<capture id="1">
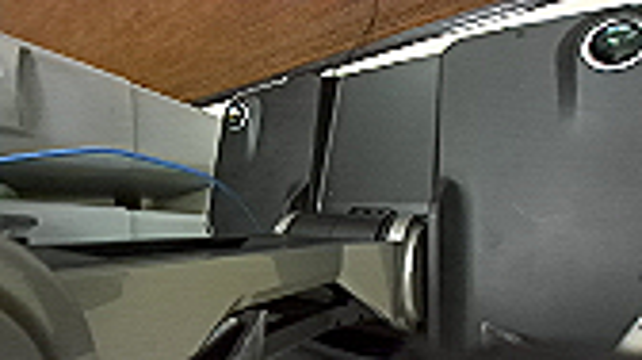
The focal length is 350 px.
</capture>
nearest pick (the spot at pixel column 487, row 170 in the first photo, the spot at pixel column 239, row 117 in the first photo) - The spot at pixel column 487, row 170 in the first photo
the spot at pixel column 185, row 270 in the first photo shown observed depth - 16.9 centimetres
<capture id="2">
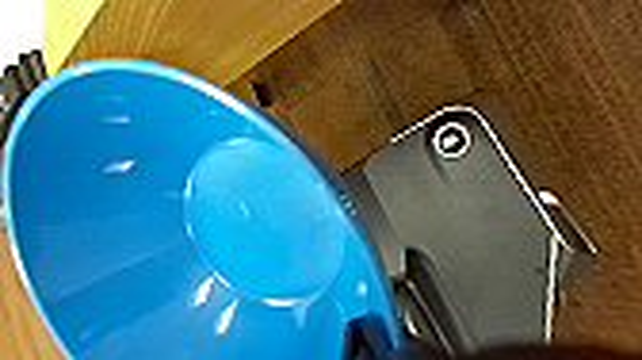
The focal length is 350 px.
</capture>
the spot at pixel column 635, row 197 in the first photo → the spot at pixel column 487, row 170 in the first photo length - 13.4 centimetres
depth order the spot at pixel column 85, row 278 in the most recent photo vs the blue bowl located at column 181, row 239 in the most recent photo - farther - The blue bowl located at column 181, row 239 in the most recent photo
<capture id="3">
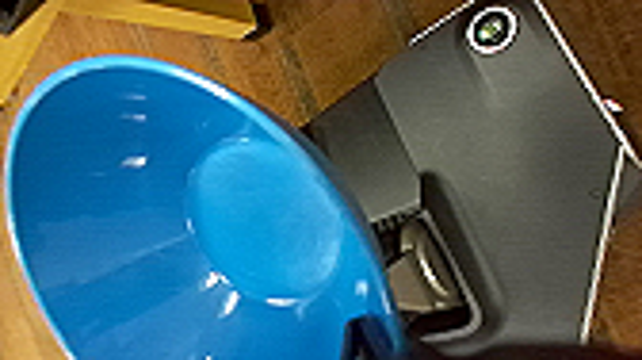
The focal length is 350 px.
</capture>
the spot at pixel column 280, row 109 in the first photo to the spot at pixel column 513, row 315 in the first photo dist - 44.0 centimetres
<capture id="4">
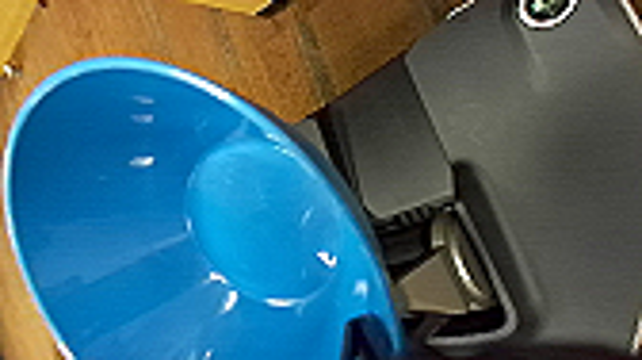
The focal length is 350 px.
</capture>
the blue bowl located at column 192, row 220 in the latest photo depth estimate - 19.1 centimetres
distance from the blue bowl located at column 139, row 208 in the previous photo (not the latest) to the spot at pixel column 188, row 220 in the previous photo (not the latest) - 2.6 centimetres
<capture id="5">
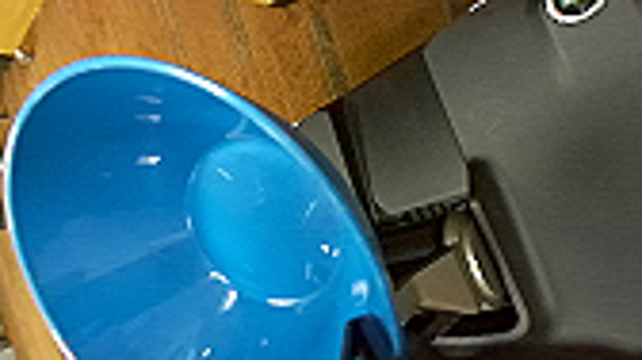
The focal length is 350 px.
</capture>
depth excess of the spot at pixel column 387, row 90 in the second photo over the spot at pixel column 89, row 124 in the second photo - 73.2 centimetres
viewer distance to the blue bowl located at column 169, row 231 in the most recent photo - 18.9 centimetres
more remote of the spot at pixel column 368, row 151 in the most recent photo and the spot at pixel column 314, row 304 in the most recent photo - The spot at pixel column 368, row 151 in the most recent photo
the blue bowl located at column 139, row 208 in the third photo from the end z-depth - 17.9 centimetres
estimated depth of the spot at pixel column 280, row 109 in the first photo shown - 58.8 centimetres
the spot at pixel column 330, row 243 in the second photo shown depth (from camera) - 16.3 centimetres
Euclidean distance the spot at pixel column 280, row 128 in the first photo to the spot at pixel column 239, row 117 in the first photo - 9.6 centimetres
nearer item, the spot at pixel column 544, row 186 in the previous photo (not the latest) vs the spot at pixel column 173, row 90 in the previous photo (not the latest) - The spot at pixel column 173, row 90 in the previous photo (not the latest)
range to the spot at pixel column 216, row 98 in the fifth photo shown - 12.9 centimetres
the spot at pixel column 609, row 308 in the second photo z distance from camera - 69.5 centimetres
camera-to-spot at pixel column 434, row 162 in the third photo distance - 49.7 centimetres
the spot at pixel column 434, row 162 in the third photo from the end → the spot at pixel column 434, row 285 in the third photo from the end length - 17.1 centimetres
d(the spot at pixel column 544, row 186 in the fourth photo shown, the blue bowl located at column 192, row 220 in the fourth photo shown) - 40.0 centimetres
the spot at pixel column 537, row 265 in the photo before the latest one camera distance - 41.2 centimetres
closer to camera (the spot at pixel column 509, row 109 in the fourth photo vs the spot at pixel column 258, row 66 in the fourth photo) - The spot at pixel column 509, row 109 in the fourth photo
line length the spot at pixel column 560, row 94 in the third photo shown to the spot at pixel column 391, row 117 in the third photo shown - 21.4 centimetres
